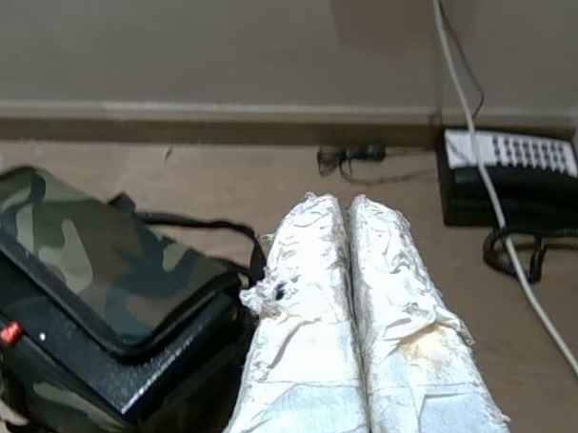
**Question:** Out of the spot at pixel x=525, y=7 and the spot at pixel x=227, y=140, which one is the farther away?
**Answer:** The spot at pixel x=227, y=140

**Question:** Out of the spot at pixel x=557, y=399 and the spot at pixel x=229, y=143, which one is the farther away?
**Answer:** The spot at pixel x=229, y=143

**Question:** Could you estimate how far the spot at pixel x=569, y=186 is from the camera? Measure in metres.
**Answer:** ~0.881 metres

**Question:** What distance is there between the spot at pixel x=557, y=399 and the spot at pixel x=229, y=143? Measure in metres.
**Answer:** ~0.623 metres

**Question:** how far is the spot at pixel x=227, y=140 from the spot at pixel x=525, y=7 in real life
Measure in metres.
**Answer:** ~0.483 metres

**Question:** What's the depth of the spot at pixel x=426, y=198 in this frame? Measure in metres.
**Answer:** ~0.956 metres

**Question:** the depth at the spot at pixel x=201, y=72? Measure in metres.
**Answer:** ~0.934 metres

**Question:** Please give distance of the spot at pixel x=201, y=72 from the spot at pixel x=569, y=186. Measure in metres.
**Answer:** ~0.565 metres

